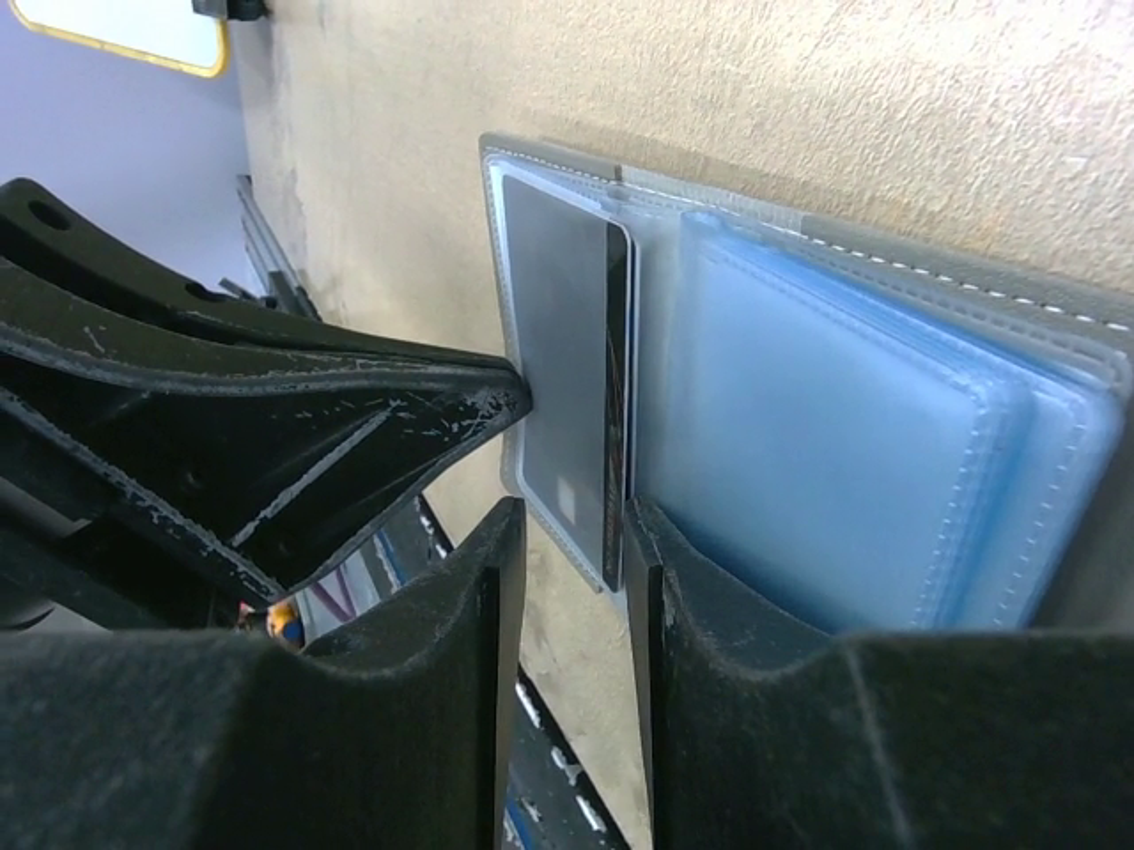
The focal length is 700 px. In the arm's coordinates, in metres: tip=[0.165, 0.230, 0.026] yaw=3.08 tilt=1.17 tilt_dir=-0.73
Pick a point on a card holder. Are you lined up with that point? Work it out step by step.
Card holder: pixel (1040, 509)
Spot straight below the gripper: (612, 500)
Offset right in the image ≈ 0.086 m
Offset up in the image ≈ 0.029 m
Image right, in the arm's axes = (cos(yaw), sin(yaw)) = (cos(3.08), sin(3.08)) = (-0.998, 0.062)
Image up, in the arm's axes = (-sin(yaw), cos(yaw)) = (-0.062, -0.998)
Move = offset right · image right + offset up · image up = 0.086 · (-0.998, 0.062) + 0.029 · (-0.062, -0.998) = (-0.088, -0.024) m
New position = tip + move = (0.165, 0.230) + (-0.088, -0.024) = (0.077, 0.206) m
Distance to move = √((-0.088)² + (-0.024)²) = 0.091 m
Lined up (within 0.02 m)? 0.091 ≥ 0.02, so no
